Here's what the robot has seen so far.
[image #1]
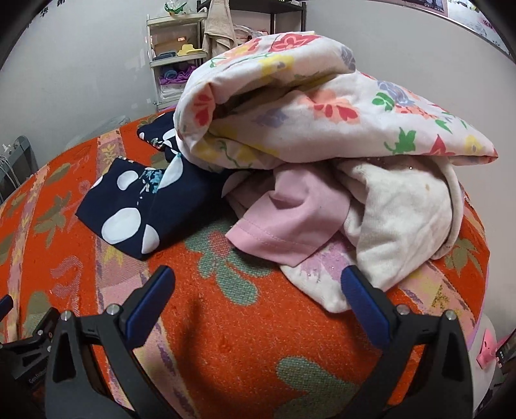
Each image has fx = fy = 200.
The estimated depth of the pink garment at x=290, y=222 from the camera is 13.0 cm.
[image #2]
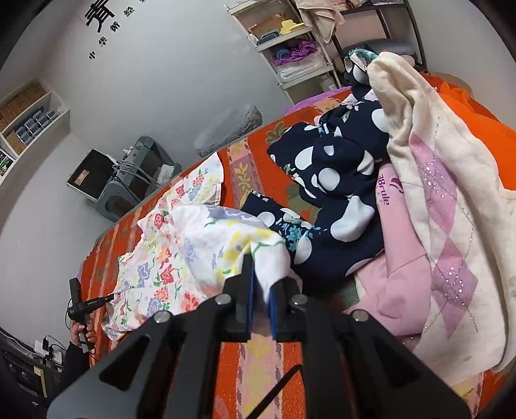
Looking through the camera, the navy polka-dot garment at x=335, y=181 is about 20.7 cm away.
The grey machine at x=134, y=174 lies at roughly 91.7 cm from the camera.
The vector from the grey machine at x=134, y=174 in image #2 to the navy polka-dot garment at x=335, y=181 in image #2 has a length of 105.5 cm.
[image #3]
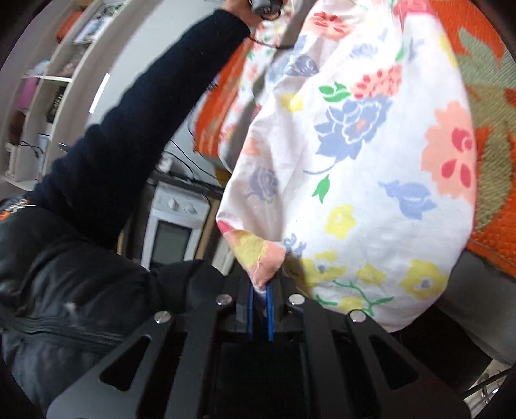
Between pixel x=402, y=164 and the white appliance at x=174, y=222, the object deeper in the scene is the white appliance at x=174, y=222.
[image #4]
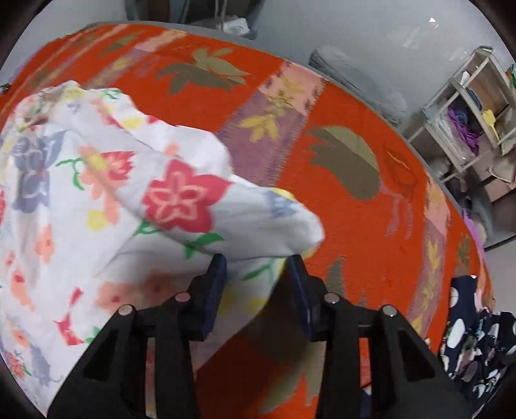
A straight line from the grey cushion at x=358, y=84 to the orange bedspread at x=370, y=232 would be 47.0 cm long.
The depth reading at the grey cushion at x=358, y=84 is 41.0 cm.
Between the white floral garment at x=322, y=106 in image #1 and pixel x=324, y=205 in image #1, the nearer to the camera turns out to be the white floral garment at x=322, y=106 in image #1.
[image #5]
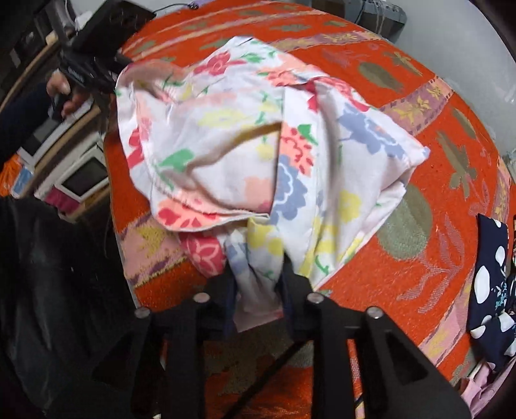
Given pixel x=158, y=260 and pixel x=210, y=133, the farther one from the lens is pixel x=158, y=260.
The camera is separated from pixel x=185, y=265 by 14.1 cm.
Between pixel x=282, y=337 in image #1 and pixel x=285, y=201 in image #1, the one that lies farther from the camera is pixel x=285, y=201 in image #1.
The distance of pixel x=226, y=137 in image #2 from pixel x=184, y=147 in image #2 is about 69.9 cm.
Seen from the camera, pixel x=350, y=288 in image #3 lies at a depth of 9.3 cm.
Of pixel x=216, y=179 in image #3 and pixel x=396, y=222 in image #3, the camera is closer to pixel x=396, y=222 in image #3.
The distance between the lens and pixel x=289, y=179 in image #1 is 13.5 cm.
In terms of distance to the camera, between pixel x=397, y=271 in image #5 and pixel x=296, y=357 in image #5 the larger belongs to pixel x=397, y=271 in image #5.
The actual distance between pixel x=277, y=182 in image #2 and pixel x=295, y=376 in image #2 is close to 30.0 cm.
